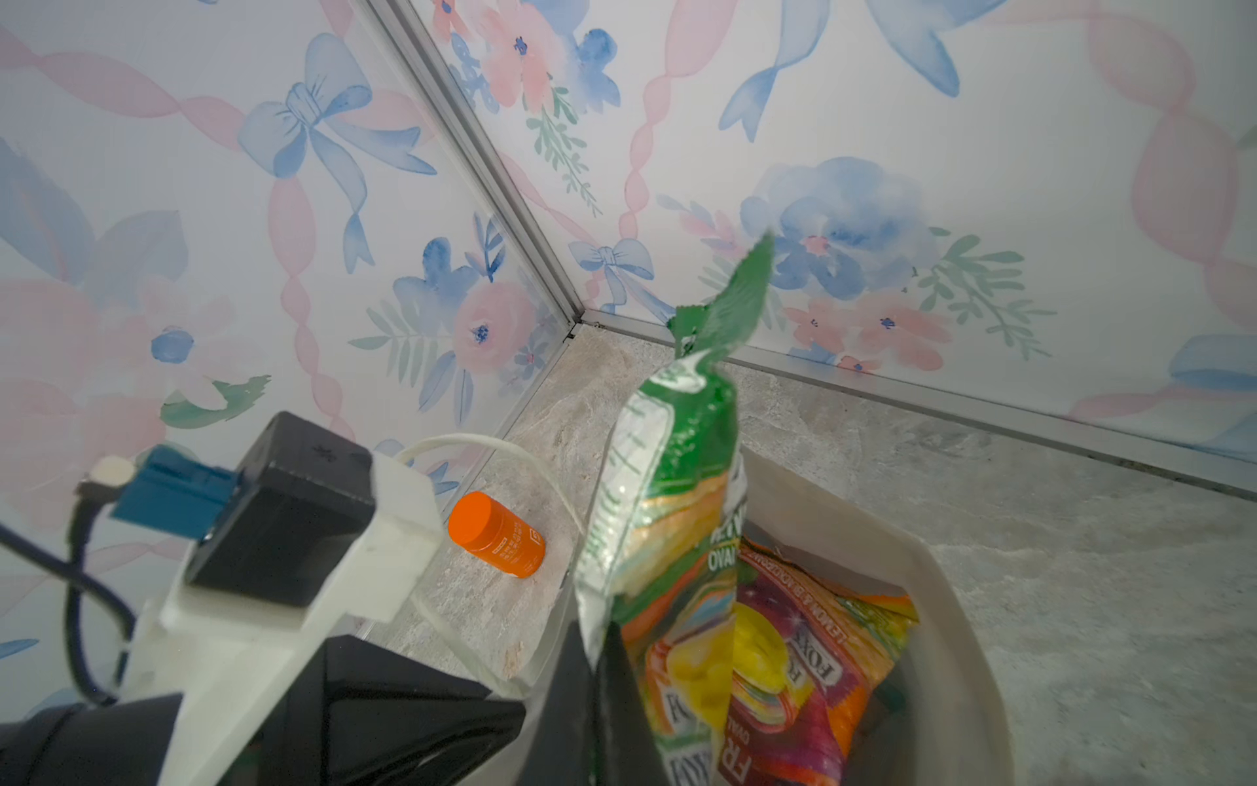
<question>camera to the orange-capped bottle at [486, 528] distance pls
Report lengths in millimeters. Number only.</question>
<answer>418</answer>
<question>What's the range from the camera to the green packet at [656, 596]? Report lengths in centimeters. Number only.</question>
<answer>8.8</answer>
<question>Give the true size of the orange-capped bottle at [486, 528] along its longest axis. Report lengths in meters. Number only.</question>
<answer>0.113</answer>
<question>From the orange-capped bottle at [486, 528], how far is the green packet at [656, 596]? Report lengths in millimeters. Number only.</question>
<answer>359</answer>
